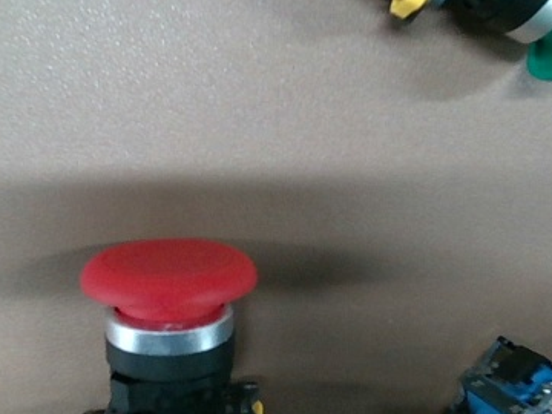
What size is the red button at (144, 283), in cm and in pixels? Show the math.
Actual size: about 3.8 cm
Edges: (82, 283), (255, 283)
Size in pixels = 255 - 82 = 173 px
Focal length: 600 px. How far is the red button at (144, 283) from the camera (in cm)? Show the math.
Depth = focal length * actual size / size in pixels = 600 * 3.8 / 173 = 13.2 cm
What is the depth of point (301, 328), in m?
0.158
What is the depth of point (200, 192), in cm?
15.0
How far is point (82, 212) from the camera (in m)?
0.148
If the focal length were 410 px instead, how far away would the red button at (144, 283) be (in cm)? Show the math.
Depth = focal length * actual size / size in pixels = 410 * 3.8 / 173 = 9.0 cm
